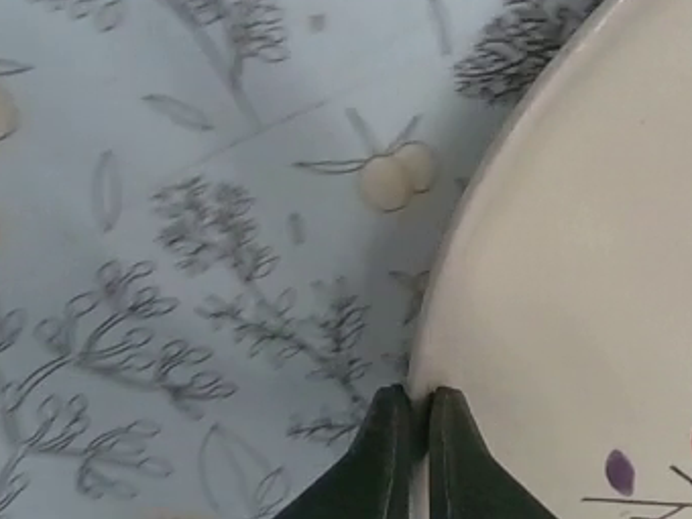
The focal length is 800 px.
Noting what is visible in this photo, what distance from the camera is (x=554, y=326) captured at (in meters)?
0.155

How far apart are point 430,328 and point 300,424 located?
38mm

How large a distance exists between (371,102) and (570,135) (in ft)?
0.117

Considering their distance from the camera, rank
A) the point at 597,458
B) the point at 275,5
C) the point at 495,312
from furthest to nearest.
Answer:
the point at 597,458 > the point at 495,312 > the point at 275,5

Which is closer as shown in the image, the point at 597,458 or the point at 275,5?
the point at 275,5

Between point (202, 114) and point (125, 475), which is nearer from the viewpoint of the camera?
point (202, 114)

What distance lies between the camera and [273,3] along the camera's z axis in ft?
0.426

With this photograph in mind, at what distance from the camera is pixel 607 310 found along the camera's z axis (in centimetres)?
15.6

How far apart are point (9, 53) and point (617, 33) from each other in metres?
0.097

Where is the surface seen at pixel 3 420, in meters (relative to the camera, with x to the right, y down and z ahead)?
(-0.064, 0.030, 0.156)

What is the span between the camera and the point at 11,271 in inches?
5.66

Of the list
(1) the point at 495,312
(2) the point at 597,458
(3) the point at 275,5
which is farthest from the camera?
(2) the point at 597,458

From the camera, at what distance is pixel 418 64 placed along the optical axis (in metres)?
0.136

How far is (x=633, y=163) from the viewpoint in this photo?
144 mm

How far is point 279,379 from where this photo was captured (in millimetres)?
159

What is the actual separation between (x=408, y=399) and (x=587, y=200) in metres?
0.050

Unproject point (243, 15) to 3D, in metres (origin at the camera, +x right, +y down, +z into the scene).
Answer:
(-0.016, -0.038, 0.130)

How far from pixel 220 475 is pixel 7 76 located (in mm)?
86

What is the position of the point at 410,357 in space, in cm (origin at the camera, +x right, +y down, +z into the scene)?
(1.3, 2.0, 16.0)

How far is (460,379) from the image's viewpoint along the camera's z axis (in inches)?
5.96

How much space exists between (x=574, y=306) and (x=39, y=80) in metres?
0.102

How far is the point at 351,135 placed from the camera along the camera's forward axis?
0.140 meters
